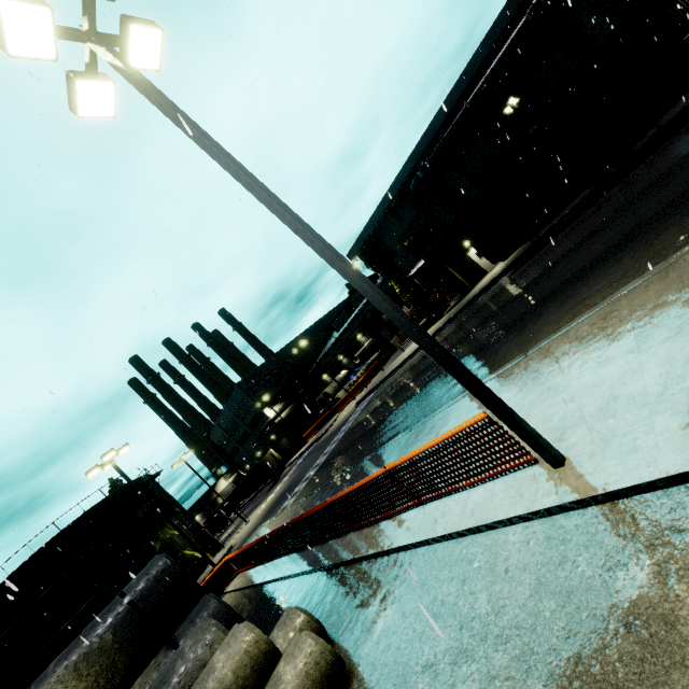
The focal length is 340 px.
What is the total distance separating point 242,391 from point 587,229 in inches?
2018

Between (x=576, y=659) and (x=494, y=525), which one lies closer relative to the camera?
(x=576, y=659)

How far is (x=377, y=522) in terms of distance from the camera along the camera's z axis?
861cm

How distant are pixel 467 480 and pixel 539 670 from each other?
3.43 m

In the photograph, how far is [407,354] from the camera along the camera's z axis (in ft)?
105

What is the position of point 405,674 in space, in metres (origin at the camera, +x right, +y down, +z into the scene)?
(0.81, 4.39, 4.58)

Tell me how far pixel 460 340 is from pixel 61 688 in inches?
728

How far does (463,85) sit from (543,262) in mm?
14037

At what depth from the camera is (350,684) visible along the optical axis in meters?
5.30

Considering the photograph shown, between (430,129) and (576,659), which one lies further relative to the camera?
(430,129)

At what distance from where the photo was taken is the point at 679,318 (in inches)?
205

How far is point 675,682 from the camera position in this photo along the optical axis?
2523 millimetres

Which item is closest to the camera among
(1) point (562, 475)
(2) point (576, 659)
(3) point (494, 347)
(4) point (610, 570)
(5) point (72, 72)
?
(2) point (576, 659)

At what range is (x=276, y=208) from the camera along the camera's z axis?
17.0 ft

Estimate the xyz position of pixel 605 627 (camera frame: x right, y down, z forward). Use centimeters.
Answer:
(238, 257, 314)

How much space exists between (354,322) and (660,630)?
4759cm

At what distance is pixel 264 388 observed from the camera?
193 feet

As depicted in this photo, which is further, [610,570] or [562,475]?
[562,475]

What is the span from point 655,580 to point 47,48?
32.6 feet

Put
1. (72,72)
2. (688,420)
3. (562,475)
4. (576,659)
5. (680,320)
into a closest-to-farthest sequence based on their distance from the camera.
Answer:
(576,659)
(688,420)
(562,475)
(680,320)
(72,72)

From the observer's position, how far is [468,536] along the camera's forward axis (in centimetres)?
564

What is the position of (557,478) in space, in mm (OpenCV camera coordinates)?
(2958, 1865, 4793)

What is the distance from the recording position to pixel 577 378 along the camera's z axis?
6238 millimetres
